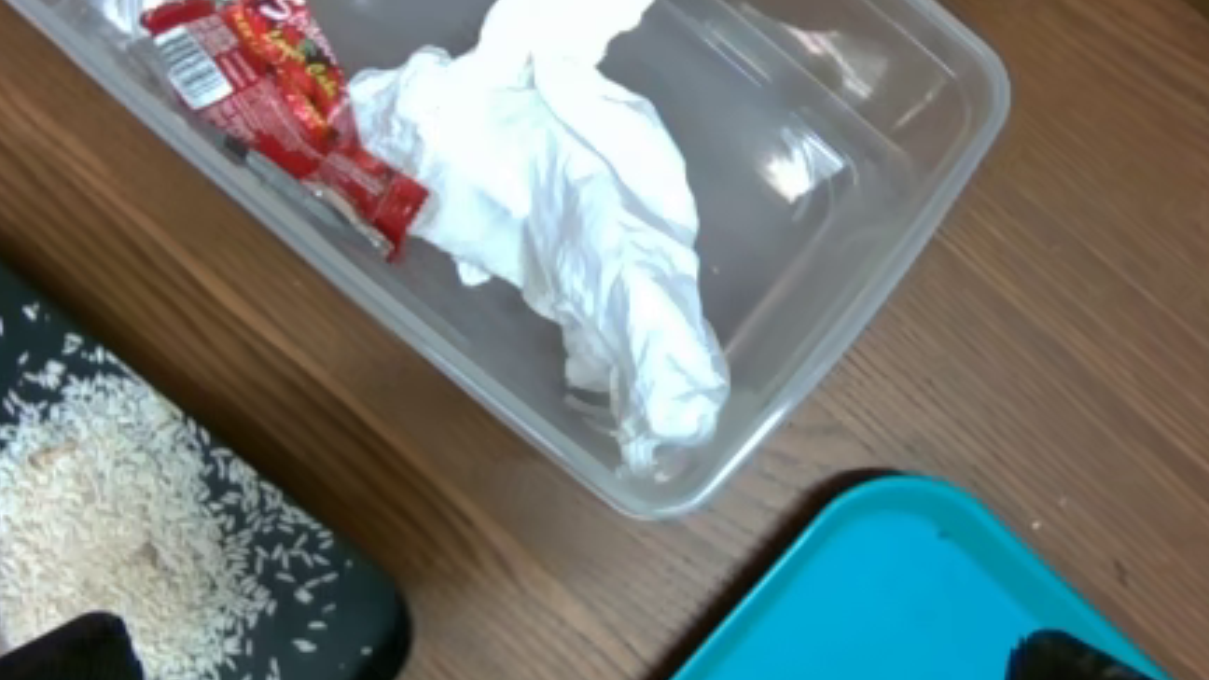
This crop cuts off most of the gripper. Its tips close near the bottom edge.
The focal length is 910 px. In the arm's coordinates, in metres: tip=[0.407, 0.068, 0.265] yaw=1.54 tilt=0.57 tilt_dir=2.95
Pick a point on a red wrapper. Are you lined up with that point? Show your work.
Red wrapper: at (242, 46)
Where the gripper would land: (505, 502)
Gap right in the picture: about -0.104 m
Gap up in the picture: about 0.175 m
Picture right, in the arm's axes = (cos(yaw), sin(yaw)) = (cos(1.54), sin(1.54)) = (0.031, 1.000)
Picture up, in the arm's axes = (-sin(yaw), cos(yaw)) = (-1.000, 0.031)
Move = gap right * picture right + gap up * picture up = -0.104 * (0.031, 1.000) + 0.175 * (-1.000, 0.031) = (-0.178, -0.099) m
New position = tip + move = (0.407, 0.068) + (-0.178, -0.099) = (0.229, -0.031) m
Length of the move = sqrt((-0.178)^2 + (-0.099)^2) = 0.204 m
Lined up (within 0.02 m)? 0.204 >= 0.02, so no
